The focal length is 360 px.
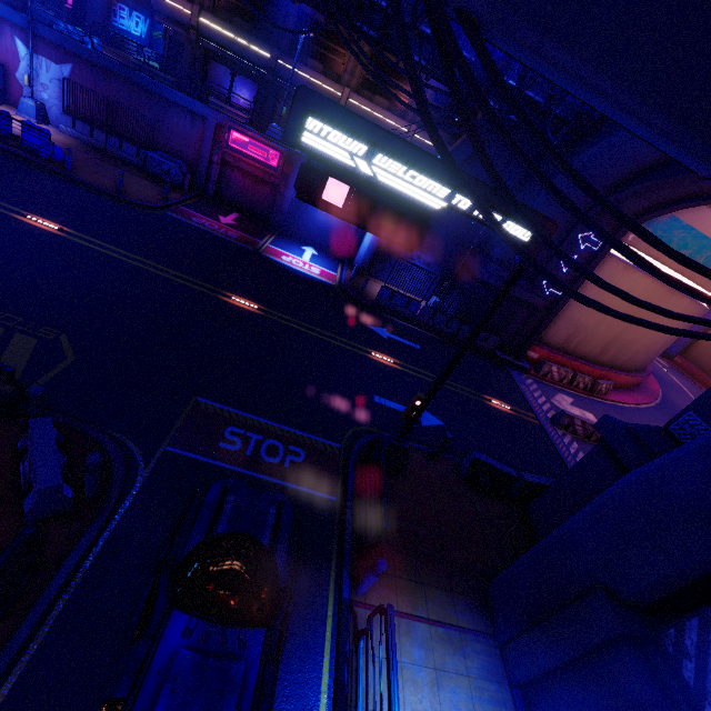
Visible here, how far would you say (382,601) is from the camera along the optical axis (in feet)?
23.2

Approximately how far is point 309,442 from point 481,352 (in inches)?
566

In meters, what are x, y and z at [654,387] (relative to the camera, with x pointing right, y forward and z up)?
(27.98, 33.22, -2.96)

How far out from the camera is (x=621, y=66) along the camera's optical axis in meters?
3.48

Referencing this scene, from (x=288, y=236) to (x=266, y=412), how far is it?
16722 mm

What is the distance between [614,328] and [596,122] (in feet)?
43.1

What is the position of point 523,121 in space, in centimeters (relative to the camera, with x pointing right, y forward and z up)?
(184, 389, 256)

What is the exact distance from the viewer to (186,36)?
2294 centimetres

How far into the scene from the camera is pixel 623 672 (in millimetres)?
5359

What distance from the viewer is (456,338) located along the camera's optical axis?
20.9 m

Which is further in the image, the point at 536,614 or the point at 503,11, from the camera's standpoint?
the point at 536,614

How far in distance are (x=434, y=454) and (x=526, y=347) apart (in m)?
14.5

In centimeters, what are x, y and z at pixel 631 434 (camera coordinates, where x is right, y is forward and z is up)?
(684, 880, -197)

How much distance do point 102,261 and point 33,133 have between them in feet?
33.1

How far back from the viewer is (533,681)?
21.5 feet

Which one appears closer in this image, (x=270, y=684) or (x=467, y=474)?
(x=270, y=684)

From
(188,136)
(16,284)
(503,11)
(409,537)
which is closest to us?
(503,11)

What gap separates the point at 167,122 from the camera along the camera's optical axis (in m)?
20.9

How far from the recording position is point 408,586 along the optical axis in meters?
7.57

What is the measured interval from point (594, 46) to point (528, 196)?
1810cm

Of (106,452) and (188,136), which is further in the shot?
(188,136)

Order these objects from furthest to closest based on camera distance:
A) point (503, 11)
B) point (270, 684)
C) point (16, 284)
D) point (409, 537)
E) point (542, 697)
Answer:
point (16, 284)
point (409, 537)
point (542, 697)
point (270, 684)
point (503, 11)

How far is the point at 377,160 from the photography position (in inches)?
251
